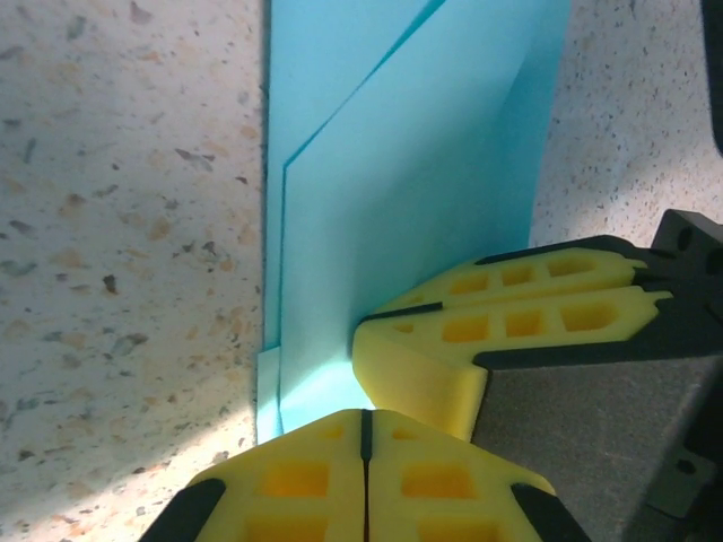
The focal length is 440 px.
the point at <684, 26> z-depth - 16.7 centimetres
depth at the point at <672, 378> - 6.9 centimetres
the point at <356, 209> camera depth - 10.1 centimetres
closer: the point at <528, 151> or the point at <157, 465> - the point at <157, 465>
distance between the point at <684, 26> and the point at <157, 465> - 22.7 centimetres
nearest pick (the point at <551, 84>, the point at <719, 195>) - the point at <551, 84>
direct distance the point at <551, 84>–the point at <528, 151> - 2.1 centimetres
